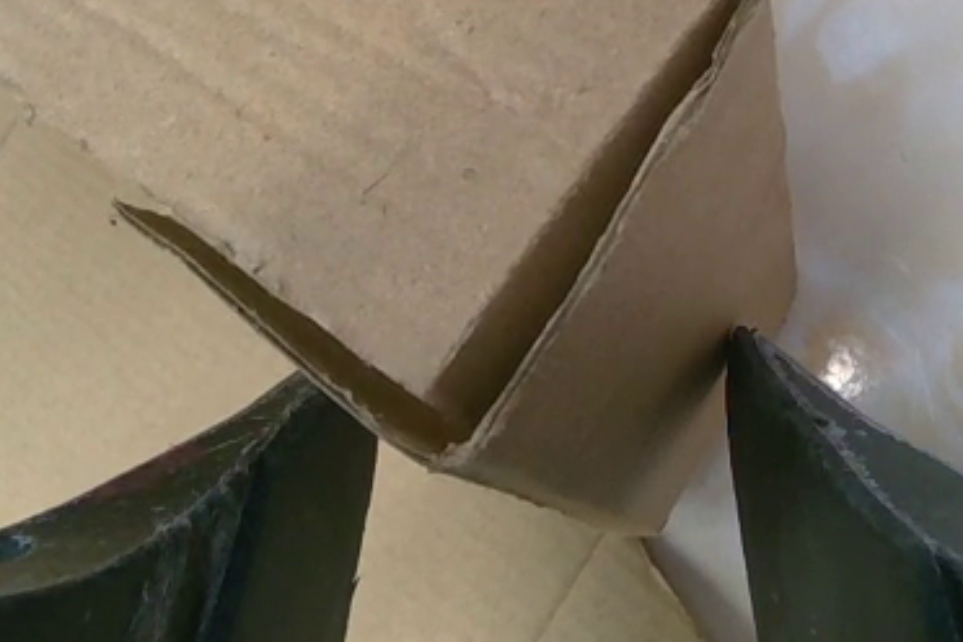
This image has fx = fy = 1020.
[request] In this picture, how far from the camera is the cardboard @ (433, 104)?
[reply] 94 mm.
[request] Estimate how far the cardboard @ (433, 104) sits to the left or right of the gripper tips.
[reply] Left by 10 mm.
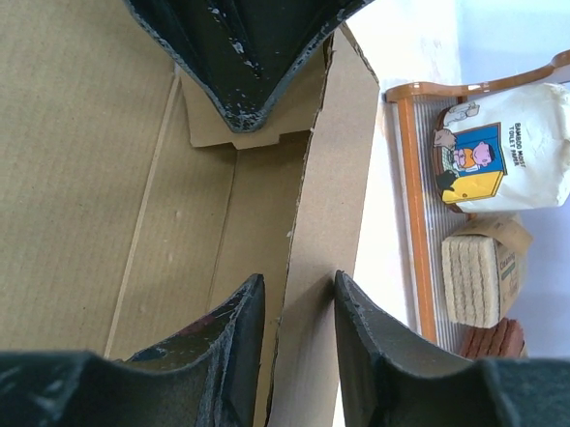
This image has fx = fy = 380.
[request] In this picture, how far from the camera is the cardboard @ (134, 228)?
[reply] 181 mm.
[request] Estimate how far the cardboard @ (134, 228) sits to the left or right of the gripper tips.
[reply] Left by 80 mm.
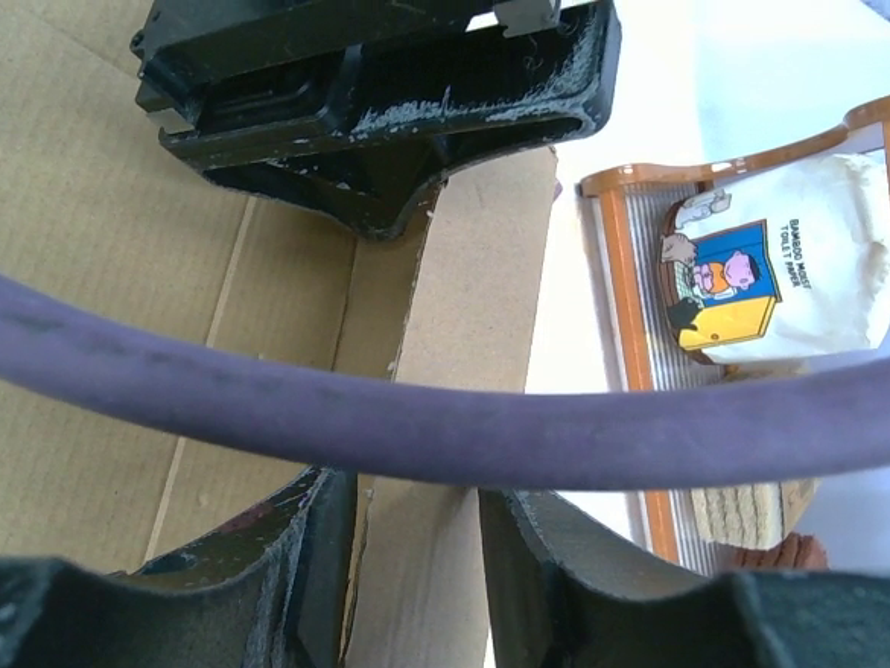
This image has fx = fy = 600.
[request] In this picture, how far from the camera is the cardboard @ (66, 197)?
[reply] 167 mm.
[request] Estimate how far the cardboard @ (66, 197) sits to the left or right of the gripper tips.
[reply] Left by 100 mm.
